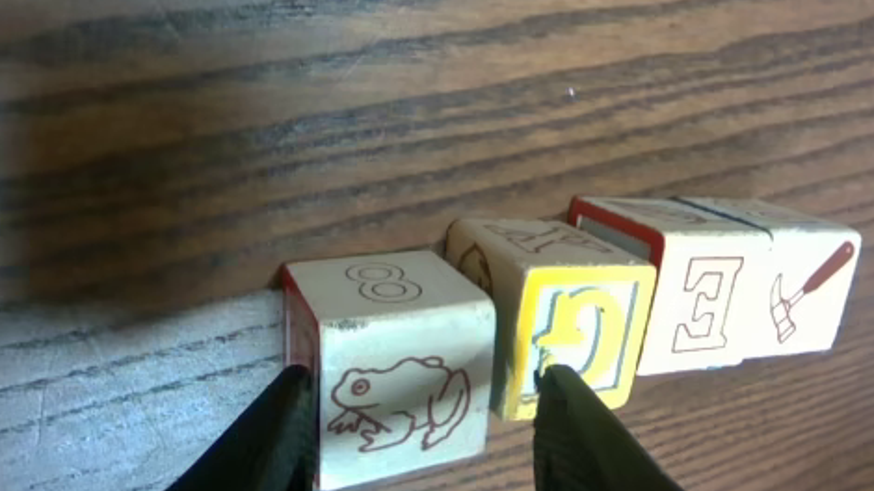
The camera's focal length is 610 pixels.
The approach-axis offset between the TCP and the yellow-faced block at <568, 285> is 16 millimeters.
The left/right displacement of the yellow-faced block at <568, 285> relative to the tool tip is 27 millimeters to the right.
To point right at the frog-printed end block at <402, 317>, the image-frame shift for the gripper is up.
